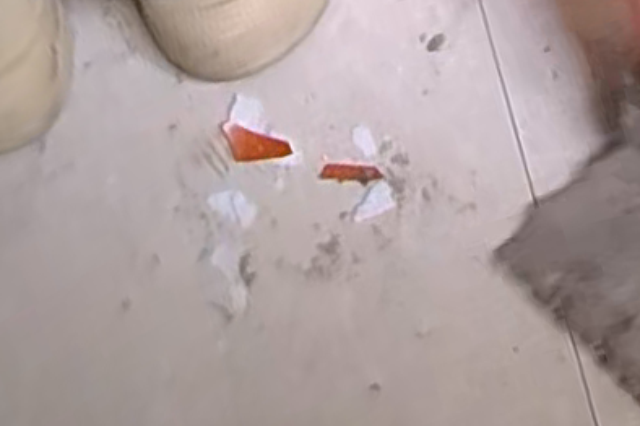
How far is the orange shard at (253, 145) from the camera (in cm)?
46.9
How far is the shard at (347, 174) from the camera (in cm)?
46.4
